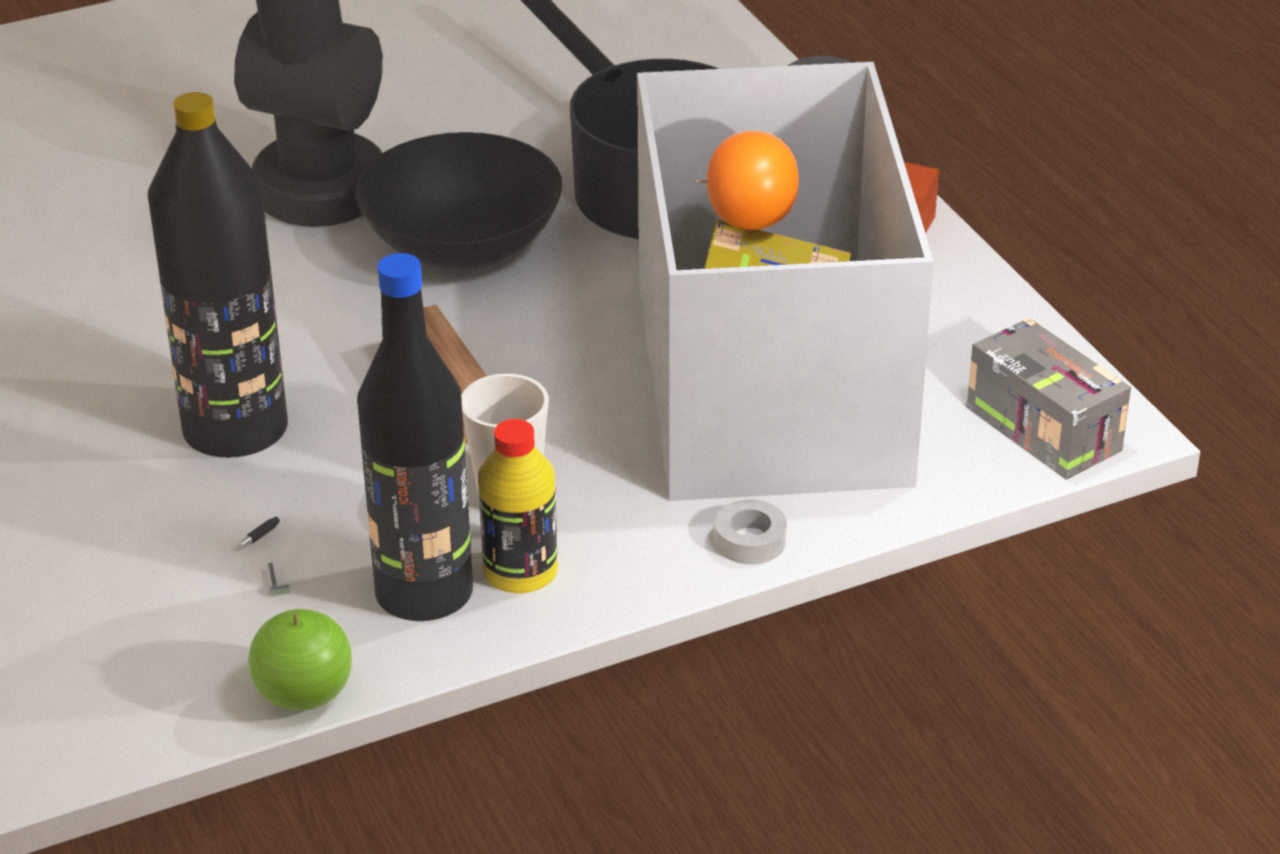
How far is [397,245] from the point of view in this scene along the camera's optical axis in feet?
7.50

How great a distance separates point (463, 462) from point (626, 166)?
50.6 centimetres

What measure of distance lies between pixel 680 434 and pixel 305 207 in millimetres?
523

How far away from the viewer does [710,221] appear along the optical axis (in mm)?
2269

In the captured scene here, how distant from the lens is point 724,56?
2636 mm

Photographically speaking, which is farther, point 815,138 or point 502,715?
point 502,715

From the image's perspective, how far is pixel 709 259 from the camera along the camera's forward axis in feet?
7.01

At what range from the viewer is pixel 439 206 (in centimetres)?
240.3

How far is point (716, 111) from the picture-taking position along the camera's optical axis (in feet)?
7.22

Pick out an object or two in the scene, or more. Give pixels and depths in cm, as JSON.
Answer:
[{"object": "hex key", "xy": [275, 582], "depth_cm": 199.3}]

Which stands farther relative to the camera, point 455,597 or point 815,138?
point 815,138

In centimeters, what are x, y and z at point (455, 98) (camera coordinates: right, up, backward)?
(-18.3, 32.7, -257.4)

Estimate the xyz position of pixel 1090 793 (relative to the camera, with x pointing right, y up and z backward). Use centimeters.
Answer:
(48.7, -39.6, -280.1)

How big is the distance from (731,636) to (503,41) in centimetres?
76.4

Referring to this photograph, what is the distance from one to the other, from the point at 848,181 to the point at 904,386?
0.966ft

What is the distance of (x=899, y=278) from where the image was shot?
1961mm

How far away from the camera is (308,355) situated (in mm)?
2236

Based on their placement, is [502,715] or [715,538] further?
[502,715]
